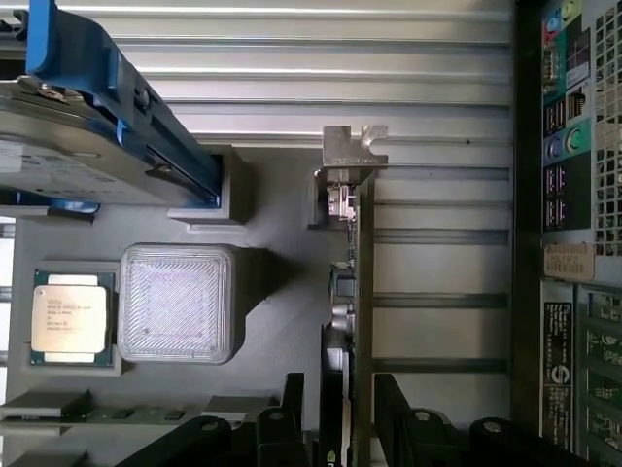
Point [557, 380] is 23 millimeters above the table.
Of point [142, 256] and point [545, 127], point [142, 256] is higher.
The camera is 235 millimeters above the table.
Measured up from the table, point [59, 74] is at 160 millimeters.
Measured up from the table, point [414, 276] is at 0 millimeters.
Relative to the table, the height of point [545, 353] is 22 millimeters.
